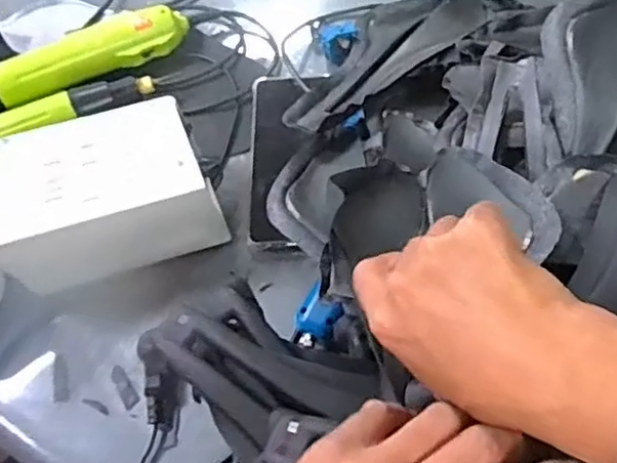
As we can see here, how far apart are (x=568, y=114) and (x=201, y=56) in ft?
1.244

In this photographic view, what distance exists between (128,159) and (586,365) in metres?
0.377

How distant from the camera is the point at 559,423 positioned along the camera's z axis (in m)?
0.230

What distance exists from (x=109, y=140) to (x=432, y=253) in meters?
0.330

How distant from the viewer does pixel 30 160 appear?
1.674ft

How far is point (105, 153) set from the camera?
514 millimetres

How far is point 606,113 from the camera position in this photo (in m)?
0.397

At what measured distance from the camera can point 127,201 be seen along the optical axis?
0.493 metres

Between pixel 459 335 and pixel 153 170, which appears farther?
pixel 153 170

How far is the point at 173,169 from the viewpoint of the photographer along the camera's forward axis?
1.641 ft

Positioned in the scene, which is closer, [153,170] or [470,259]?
[470,259]

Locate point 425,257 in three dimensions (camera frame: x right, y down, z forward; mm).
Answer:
(49, 10, 267)

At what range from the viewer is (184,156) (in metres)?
0.504

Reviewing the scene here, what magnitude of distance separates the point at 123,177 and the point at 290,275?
0.497 ft

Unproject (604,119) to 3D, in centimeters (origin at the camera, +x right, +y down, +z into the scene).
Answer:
(19.2, -7.3, 39.7)

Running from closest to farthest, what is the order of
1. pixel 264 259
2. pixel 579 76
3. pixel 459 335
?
1. pixel 459 335
2. pixel 579 76
3. pixel 264 259

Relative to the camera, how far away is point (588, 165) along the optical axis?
39.1 centimetres

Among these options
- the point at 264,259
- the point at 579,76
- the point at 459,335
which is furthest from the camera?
the point at 264,259

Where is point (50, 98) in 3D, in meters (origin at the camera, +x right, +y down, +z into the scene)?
(-0.224, -0.121, 0.604)

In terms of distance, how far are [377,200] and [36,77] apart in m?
0.359

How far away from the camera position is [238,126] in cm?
61.8

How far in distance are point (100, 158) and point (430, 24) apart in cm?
31.2

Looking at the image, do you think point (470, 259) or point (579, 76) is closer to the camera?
point (470, 259)
